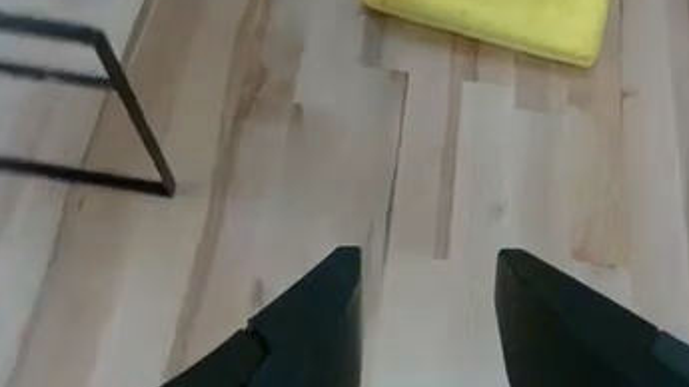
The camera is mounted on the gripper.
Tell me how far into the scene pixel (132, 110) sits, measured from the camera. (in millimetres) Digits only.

378

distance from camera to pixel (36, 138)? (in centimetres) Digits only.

51

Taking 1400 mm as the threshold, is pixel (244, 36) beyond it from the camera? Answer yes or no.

No.

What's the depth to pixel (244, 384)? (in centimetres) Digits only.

6

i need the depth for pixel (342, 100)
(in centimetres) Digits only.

54

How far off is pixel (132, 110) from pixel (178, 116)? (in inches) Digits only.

6

